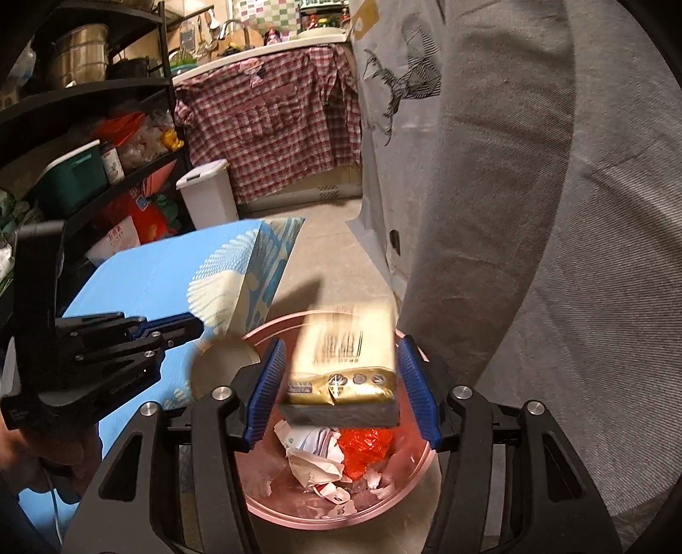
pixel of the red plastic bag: (x=365, y=448)
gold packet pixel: (x=348, y=354)
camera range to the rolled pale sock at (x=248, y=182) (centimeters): No rolled pale sock visible
